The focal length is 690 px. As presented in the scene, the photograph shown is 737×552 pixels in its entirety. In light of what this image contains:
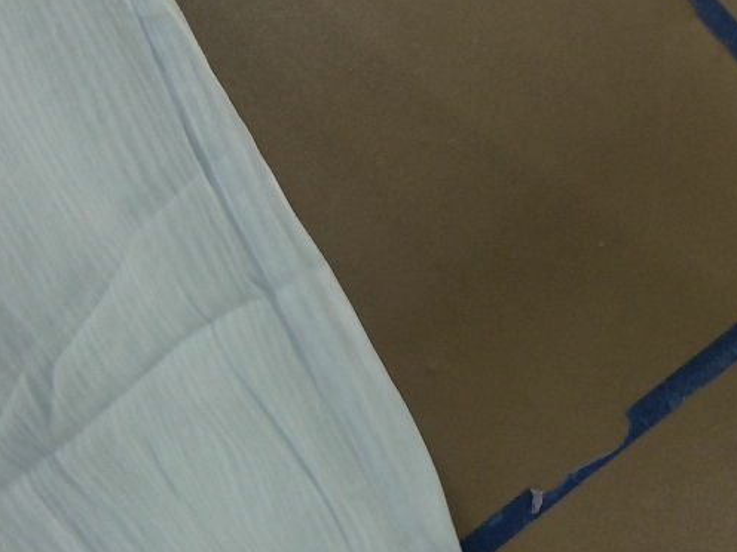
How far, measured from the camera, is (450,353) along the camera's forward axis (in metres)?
0.251

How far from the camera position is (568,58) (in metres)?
0.253

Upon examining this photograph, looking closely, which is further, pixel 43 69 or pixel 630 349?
pixel 43 69

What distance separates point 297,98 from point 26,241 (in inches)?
4.60

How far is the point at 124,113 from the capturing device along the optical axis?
26.6cm

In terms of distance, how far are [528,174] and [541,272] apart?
0.037 m

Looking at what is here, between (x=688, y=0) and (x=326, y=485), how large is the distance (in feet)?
0.727

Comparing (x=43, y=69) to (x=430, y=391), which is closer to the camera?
(x=430, y=391)

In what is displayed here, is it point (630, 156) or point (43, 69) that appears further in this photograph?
point (43, 69)

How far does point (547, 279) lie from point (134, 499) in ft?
0.551

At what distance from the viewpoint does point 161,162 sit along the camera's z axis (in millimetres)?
261

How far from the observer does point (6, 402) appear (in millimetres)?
264

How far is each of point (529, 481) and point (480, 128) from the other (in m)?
0.130

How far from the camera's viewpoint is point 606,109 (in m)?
0.250

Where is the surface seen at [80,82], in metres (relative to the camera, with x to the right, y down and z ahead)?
(-0.112, -0.076, 0.270)

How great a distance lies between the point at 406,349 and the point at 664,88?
0.449 ft

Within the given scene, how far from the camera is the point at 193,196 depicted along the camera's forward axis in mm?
258

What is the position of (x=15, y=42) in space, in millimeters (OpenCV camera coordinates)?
(-140, -93, 276)

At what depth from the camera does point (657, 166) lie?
24.7cm

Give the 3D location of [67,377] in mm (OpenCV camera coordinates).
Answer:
(-110, 37, 260)

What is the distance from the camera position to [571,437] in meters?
0.244
